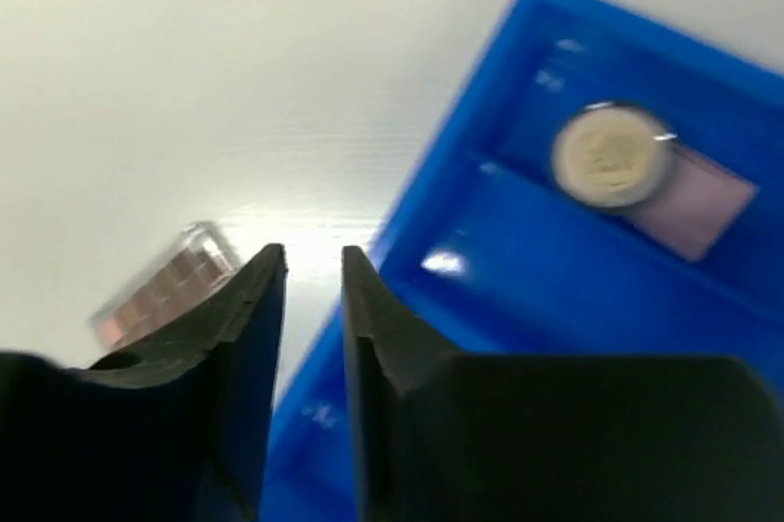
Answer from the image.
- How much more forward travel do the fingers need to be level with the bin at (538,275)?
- About 99 mm, forward only.
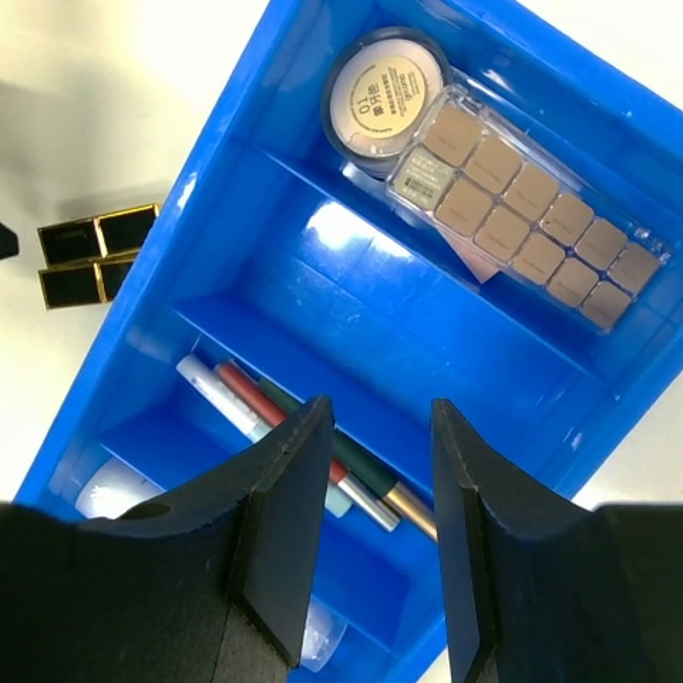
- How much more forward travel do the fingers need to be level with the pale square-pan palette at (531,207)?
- About 115 mm, forward only.
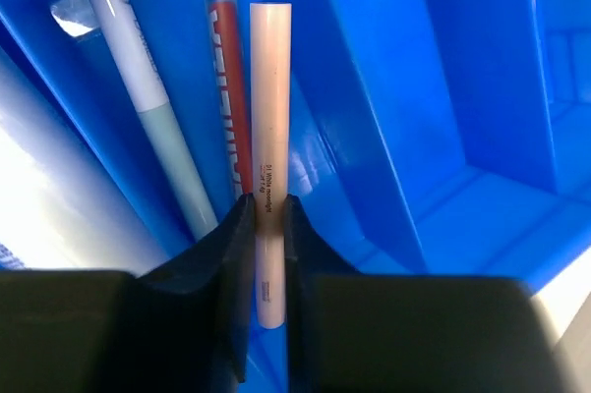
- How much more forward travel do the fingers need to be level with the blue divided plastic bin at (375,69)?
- About 81 mm, forward only.
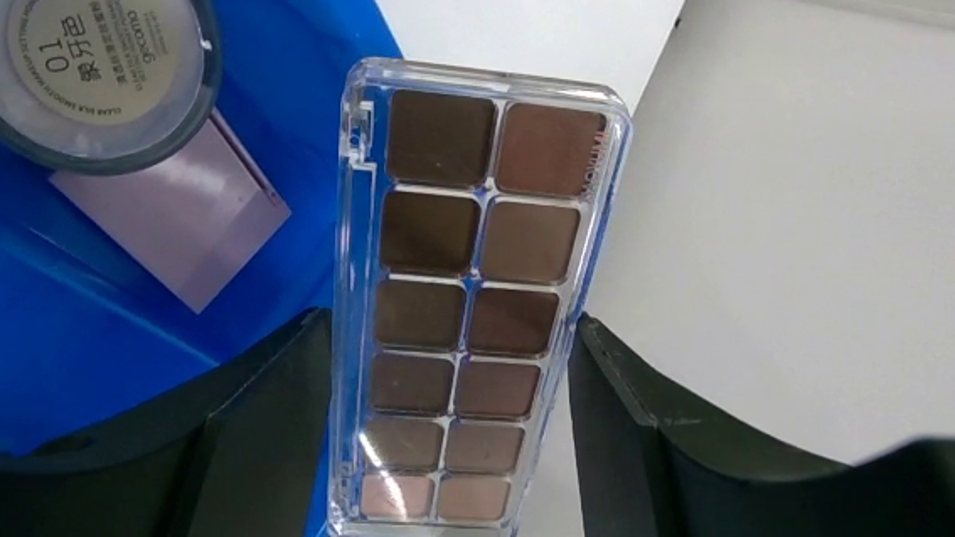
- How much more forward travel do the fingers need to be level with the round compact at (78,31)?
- About 48 mm, forward only.
